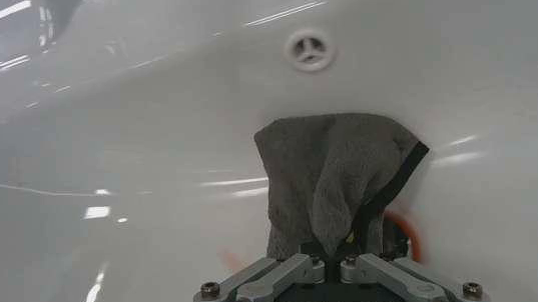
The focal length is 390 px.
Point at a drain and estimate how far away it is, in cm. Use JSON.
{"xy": [309, 51], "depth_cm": 21.9}
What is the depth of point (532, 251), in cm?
21.6
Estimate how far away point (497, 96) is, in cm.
22.2
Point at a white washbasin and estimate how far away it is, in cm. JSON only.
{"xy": [483, 32], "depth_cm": 20.1}
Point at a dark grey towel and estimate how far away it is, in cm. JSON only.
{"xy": [338, 167], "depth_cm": 19.8}
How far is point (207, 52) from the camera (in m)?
0.23
